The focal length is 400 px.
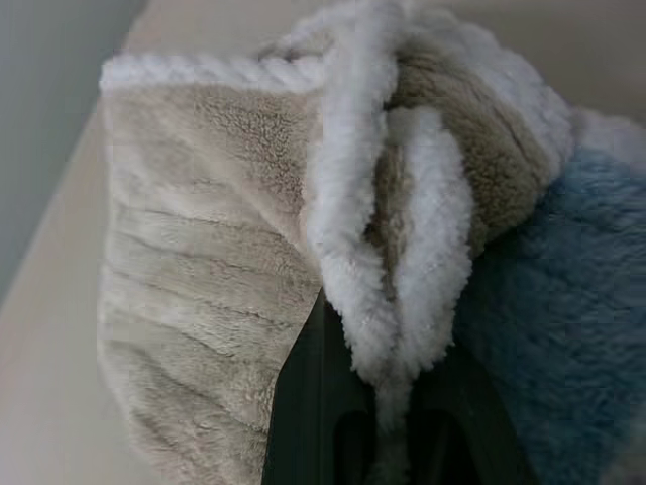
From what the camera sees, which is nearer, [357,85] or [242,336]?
[357,85]

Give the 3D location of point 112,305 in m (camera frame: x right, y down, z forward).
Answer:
(-0.065, 0.020, 0.124)

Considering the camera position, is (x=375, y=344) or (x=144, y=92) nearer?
(x=375, y=344)

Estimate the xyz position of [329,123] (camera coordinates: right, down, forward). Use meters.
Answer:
(0.002, -0.019, 0.065)

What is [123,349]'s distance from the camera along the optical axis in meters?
0.122

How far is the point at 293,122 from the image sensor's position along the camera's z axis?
0.095 m

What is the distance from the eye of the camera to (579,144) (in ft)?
0.246

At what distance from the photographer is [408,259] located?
6.1cm

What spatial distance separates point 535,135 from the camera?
74 millimetres

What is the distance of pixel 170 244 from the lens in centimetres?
12.1

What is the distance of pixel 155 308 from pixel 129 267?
0.017m

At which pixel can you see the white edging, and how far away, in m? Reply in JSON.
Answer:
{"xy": [353, 232], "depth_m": 0.062}

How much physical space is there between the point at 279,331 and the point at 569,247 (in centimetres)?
6.5

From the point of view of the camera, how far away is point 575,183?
7.5 cm

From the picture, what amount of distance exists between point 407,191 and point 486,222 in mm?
25

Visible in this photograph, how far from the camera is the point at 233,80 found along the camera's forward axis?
0.100 meters
